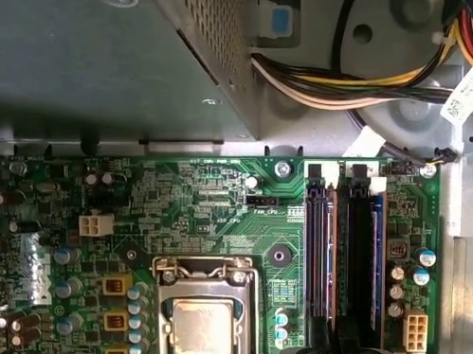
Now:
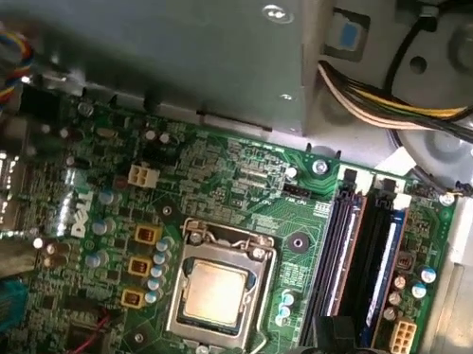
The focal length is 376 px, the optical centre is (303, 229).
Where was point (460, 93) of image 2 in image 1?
[415, 53]
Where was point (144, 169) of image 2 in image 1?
[94, 217]
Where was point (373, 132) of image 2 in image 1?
[332, 117]
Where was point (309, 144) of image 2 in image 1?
[267, 147]
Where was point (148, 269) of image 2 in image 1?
[125, 322]
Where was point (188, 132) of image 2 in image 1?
[133, 165]
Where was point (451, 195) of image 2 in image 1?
[432, 165]
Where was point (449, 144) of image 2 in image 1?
[417, 110]
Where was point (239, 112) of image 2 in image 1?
[182, 131]
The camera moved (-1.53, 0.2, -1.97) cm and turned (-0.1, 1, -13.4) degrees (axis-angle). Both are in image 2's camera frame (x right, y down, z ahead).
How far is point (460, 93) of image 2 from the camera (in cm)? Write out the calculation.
Match in image 1: (415, 53)
Lens distortion: small
Corrected for the turn = (415, 53) rotated by (0.1, -1, 13.4) degrees = (446, 83)
Parallax in x = 446 - 460 = -14 px
Pixels from centre = 446 - 303 = 143 px
Depth = (focal length * move right - pixels from centre * move ahead) / parallax = (376 * (-1.53) - 143 * (-1.97)) / (-14) = (-575.28 - (-281.71)) / (-14) = -293.57 / (-14) = 21.0 cm
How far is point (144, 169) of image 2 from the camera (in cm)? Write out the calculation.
Match in image 1: (94, 217)
Lens distortion: small
Corrected for the turn = (94, 217) rotated by (0.1, -1, 13.4) degrees = (94, 167)
Parallax in x = 94 - 144 = -50 px
Pixels from centre = 94 - 303 = -209 px
Depth = (focal length * move right - pixels from centre * move ahead) / parallax = (376 * (-1.53) - (-209) * (-1.97)) / (-50) = (-575.28 - 411.73) / (-50) = -987.01 / (-50) = 19.7 cm
